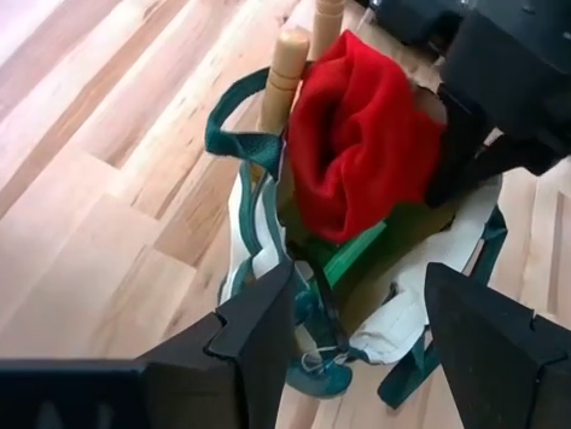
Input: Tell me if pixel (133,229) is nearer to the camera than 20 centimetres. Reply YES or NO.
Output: NO
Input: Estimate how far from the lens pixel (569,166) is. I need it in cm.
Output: 49.7 centimetres
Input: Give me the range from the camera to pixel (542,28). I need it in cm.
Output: 12.9 centimetres
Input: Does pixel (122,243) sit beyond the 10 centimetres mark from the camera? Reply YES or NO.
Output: YES
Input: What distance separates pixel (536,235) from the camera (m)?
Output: 0.435 metres
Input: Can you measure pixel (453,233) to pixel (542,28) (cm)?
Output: 13.6 centimetres
